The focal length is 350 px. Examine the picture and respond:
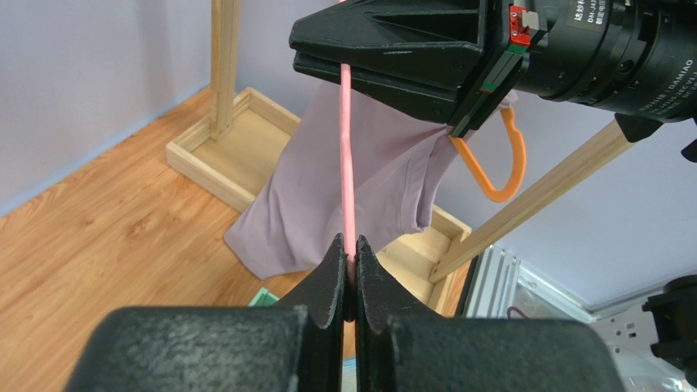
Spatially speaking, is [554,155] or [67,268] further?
[554,155]

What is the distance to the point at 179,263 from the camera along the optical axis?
1.861 feet

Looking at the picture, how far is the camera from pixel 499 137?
0.632 meters

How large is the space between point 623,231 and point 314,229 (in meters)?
0.568

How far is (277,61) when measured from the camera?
73.9 centimetres

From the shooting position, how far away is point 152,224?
1.927 ft

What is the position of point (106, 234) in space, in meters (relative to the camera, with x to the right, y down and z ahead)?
(-0.391, 0.056, 0.553)

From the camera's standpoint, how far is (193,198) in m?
0.635

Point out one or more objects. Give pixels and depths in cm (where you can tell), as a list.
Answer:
- wooden table [98, 236]: 54.9 cm
- thin pink hanger [347, 163]

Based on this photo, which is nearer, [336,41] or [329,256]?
[329,256]

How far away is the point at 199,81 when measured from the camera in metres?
0.768

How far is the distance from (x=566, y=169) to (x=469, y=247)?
218 mm

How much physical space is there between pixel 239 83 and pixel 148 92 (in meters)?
0.219

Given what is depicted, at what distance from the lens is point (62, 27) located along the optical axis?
0.457 meters

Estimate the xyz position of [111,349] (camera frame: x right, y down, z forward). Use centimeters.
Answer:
(-2.2, 1.4, 3.2)

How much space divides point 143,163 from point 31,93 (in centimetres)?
19.4

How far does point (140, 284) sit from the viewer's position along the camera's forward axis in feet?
1.746
